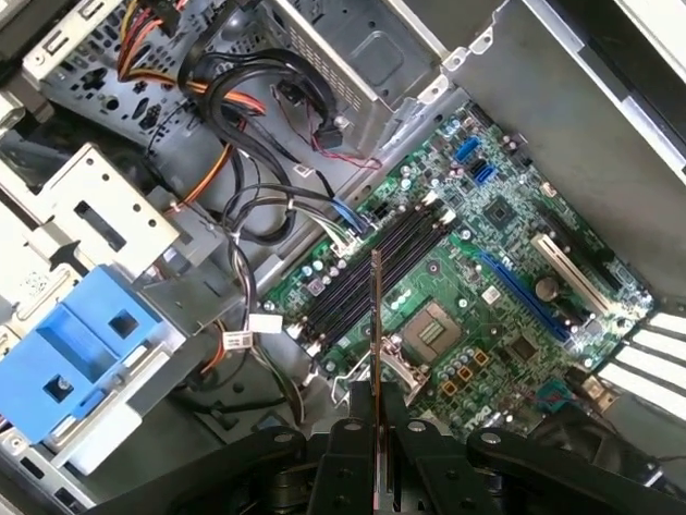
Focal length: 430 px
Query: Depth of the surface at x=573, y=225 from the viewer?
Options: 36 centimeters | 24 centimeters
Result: 36 centimeters
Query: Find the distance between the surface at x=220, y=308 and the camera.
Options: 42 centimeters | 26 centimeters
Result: 26 centimeters
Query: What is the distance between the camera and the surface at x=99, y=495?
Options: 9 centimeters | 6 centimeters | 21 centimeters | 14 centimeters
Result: 21 centimeters
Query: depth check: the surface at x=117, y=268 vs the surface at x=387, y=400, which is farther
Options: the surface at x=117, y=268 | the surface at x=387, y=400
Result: the surface at x=117, y=268
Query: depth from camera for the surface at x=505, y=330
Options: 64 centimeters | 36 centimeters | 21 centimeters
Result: 36 centimeters
